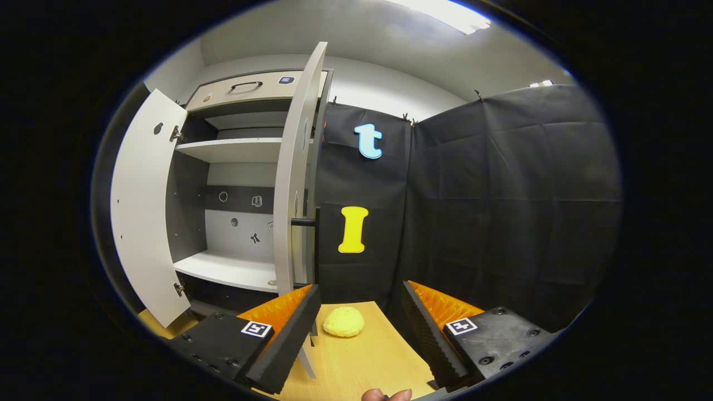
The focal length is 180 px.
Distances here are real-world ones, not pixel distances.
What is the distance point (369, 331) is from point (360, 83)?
7.050ft

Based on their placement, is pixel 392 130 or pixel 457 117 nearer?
pixel 457 117

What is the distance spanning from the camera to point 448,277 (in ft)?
2.611

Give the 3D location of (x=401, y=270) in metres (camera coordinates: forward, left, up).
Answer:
(1.145, -0.305, -0.524)

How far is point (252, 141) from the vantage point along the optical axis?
0.411 m

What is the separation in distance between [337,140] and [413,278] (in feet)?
3.746

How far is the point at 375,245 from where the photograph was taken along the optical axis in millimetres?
1157

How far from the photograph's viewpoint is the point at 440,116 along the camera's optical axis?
979mm

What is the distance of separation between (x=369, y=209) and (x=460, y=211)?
567mm

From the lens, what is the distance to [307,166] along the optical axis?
1.341 feet

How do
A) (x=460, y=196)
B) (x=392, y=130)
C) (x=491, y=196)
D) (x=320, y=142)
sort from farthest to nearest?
1. (x=392, y=130)
2. (x=460, y=196)
3. (x=491, y=196)
4. (x=320, y=142)

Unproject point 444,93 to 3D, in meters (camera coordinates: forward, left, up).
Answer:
(1.903, -1.265, 1.847)

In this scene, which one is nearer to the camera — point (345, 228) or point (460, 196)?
point (460, 196)

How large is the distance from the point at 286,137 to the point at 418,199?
41.82 inches

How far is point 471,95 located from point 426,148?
2.389 meters

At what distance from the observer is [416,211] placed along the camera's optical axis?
1111 mm

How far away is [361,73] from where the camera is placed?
1.423 meters

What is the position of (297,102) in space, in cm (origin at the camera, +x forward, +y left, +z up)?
(17.4, 7.3, 13.9)

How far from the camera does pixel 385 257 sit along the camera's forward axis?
3.853 ft

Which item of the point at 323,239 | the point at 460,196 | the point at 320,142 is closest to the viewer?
the point at 320,142

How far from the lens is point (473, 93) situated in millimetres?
1944

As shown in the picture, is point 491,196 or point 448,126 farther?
point 448,126

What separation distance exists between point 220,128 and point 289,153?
29.81 inches
